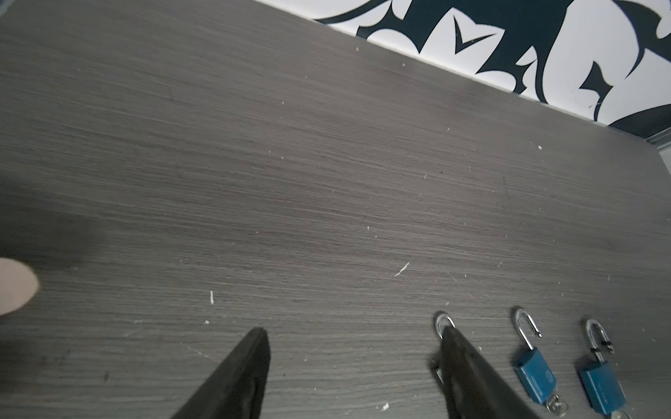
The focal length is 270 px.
From the camera, how far is pixel (464, 25)? In inches, please. Tell me briefly.
Answer:
Its depth is about 16.4 inches.
distance from camera to pixel (620, 285)? In inches, please. Tell me briefly.
Answer:
About 14.9 inches.
What depth would a depth sensor at the camera report for pixel (121, 79)? In inches, please. Tell me briefly.
Answer:
I'd estimate 11.1 inches.
Report the depth value at pixel (314, 50). In inches, please. Tell me briefly.
Answer:
That's 14.7 inches.
Which is farther out, pixel (589, 164) or pixel (49, 235)? Tell me briefly.
Answer:
Pixel (589, 164) is further away.
Say the depth of pixel (126, 351). In inches, please. Tell me briefly.
Answer:
8.4 inches from the camera.
